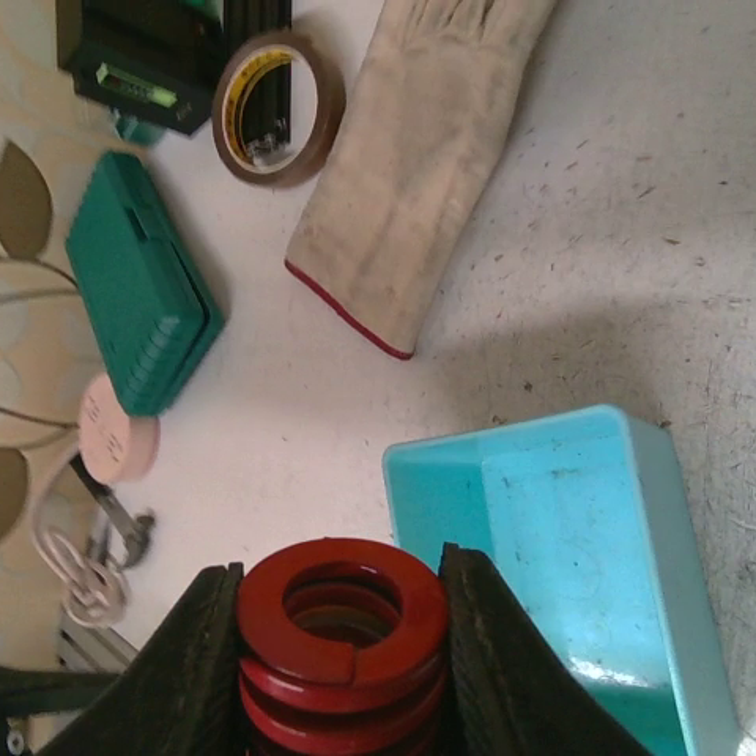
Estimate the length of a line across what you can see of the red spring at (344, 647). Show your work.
Real span ≈ 2.4 cm
Edge pixels: (249, 647), (441, 647)
Apparent span = 441 - 249 = 192 px
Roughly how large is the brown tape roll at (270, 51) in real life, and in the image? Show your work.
Real span ≈ 9.6 cm
Edge pixels: (254, 183), (300, 36)
Apparent span = sqrt((300 - 254)^2 + (183 - 36)^2) = 154 px
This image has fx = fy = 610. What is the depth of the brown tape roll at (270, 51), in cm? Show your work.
Depth = focal length * real span / apparent span = 610 * 9.6 / 154 = 38.0 cm
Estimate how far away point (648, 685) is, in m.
0.255
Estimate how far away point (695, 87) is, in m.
0.255
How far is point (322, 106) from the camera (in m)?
0.388
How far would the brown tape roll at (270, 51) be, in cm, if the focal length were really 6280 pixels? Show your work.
Depth = focal length * real span / apparent span = 6280 * 9.6 / 154 = 391.5 cm
